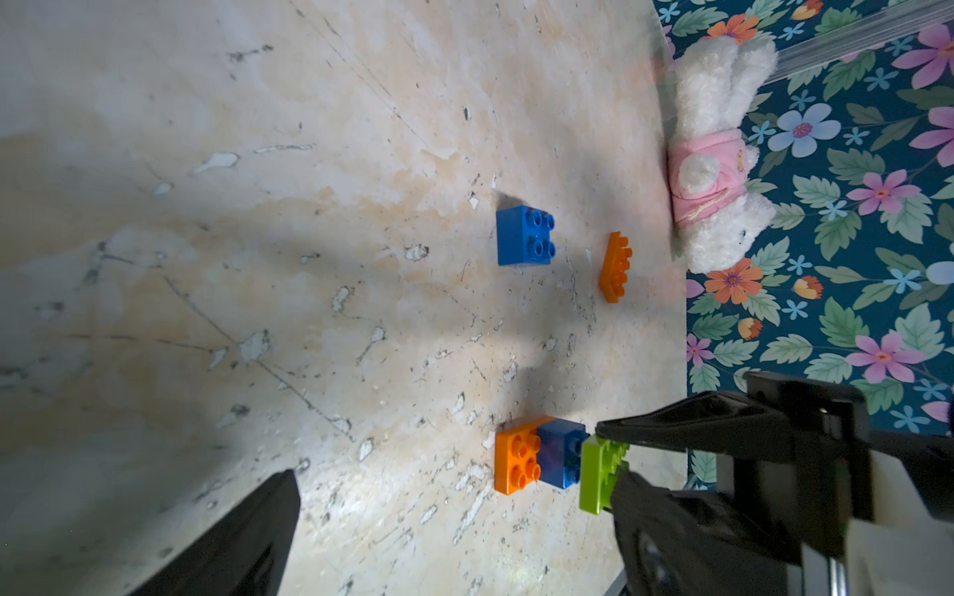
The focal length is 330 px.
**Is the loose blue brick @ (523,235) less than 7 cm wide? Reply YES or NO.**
YES

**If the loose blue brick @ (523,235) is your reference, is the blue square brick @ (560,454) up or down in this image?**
down

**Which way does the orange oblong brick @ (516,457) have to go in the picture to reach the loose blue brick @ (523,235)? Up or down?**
up

